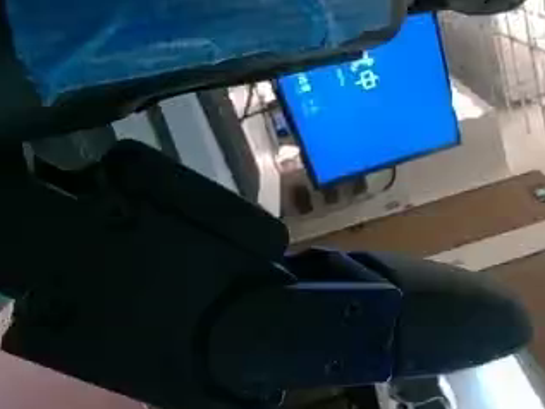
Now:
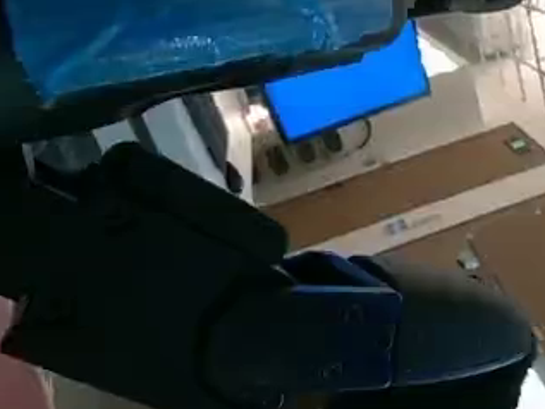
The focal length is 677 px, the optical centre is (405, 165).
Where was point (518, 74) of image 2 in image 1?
[544, 122]
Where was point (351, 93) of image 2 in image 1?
[382, 140]
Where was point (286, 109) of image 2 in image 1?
[316, 152]
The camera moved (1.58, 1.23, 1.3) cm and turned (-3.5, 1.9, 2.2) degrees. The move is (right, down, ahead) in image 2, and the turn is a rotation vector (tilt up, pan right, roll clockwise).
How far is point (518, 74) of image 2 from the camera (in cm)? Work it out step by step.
Match in image 1: (544, 122)
Lens distortion: small
With the camera's turn undone = (544, 122) rotated by (3.5, -1.9, -2.2) degrees = (519, 76)
Shift in y = 76 - 74 = 2 px, too small to triangulate
Depth by eye ≈ 564.9 cm
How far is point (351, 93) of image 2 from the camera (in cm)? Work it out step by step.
Match in image 1: (382, 140)
Lens distortion: small
With the camera's turn undone = (382, 140) rotated by (3.5, -1.9, -2.2) degrees = (358, 100)
Shift in x = 358 - 351 = 7 px, too small to triangulate
Depth by eye ≈ 149.9 cm
